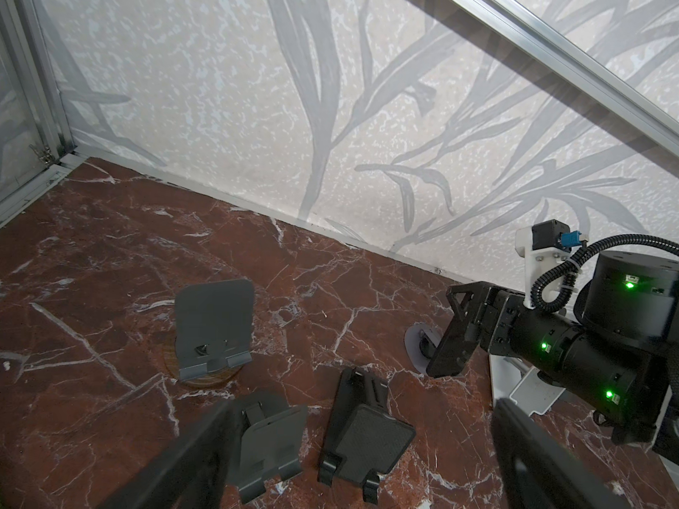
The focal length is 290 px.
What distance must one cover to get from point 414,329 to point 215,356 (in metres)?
0.311

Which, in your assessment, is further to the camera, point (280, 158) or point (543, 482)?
point (280, 158)

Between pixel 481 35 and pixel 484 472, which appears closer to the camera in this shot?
pixel 481 35

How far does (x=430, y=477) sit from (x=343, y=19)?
550mm

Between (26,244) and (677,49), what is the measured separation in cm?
83.8

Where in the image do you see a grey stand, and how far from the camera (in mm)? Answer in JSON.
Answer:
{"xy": [267, 440], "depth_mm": 258}

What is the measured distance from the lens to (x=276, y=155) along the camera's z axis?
492 mm

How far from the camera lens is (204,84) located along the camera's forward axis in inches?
16.73

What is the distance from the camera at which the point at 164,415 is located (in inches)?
12.21

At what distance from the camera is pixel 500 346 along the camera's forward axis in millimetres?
295

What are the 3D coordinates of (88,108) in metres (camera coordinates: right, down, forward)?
(-0.373, -0.206, 0.464)

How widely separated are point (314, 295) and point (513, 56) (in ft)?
1.387

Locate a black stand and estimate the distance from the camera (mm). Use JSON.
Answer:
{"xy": [363, 440], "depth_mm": 290}

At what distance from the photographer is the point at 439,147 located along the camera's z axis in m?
0.457

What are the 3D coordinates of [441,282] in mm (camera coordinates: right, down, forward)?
(218, 56, 587)

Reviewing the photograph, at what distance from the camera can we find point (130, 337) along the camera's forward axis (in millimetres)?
343

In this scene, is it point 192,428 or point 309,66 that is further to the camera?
point 309,66

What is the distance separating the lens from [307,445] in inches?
13.12

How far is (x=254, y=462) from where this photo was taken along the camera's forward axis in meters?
0.263
